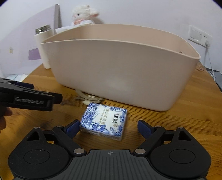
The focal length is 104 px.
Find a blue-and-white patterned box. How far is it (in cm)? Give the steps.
Location: (104, 121)
Edge pixels: (82, 116), (124, 125)
Size in the image = sqrt((124 - 82)^2 + (125 - 116)^2) = 43 px
Physical size: about 6.5 cm
Depth = focal length * physical size / size in the image = 104 * 6.5 / 43 = 15.7 cm
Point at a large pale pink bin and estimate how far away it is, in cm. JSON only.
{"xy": [118, 71], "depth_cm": 13.8}
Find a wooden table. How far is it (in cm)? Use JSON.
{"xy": [187, 117], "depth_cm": 16.6}
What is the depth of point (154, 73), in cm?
11.9
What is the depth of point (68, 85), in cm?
21.7
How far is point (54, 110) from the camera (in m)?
0.192
